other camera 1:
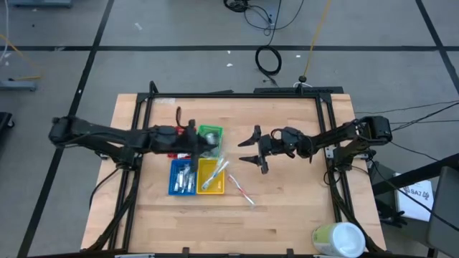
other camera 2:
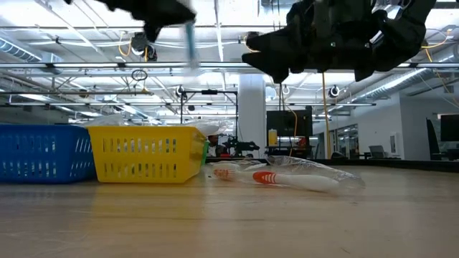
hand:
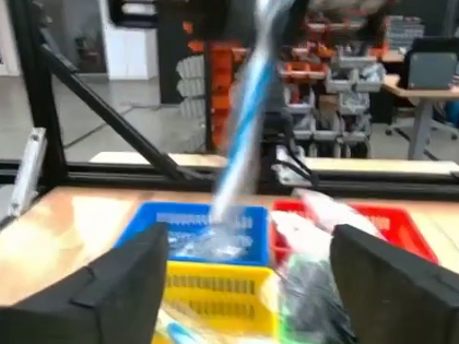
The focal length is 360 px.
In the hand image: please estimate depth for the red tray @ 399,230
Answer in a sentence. It's 406 mm away.
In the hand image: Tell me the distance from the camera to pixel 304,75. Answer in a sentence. That's 2034 mm.
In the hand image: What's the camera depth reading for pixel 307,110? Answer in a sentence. Its depth is about 2124 mm.
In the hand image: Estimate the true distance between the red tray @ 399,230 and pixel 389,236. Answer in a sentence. They're about 14 mm apart.
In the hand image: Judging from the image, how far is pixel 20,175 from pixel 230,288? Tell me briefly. Around 419 mm, point to point.
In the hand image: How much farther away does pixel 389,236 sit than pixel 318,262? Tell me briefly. Approximately 109 mm.
